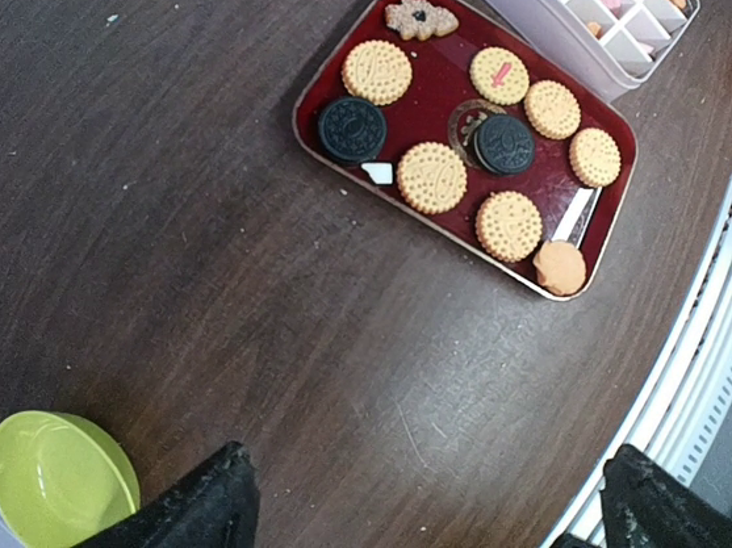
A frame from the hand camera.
Would a leftward move of the gripper carry it away from the lime-green round bowl at 82,481? Write 1 for yes and 0 for no. -> 0
To land on the red tray at 418,117, should the lime-green round bowl at 82,481 move up or down on screen? -> Up
The red tray at 418,117 is where the lime-green round bowl at 82,481 has to end up. Which way does it move, left or right? -> Right
Will moving the gripper forward by 20 cm undershoot the red tray at 418,117 at the fingertips? Write 1 for yes and 0 for no. -> 1
